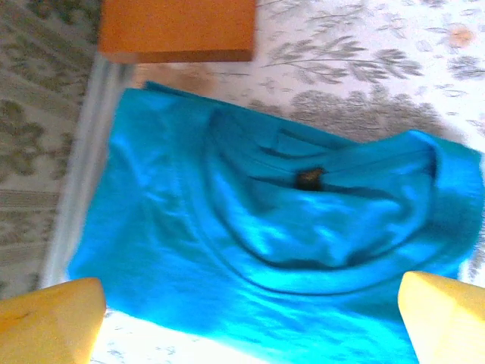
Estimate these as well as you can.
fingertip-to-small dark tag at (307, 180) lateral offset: Right: 4 cm
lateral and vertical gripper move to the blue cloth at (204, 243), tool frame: Left: 3 cm, down: 4 cm
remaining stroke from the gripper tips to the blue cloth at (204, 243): 8 cm
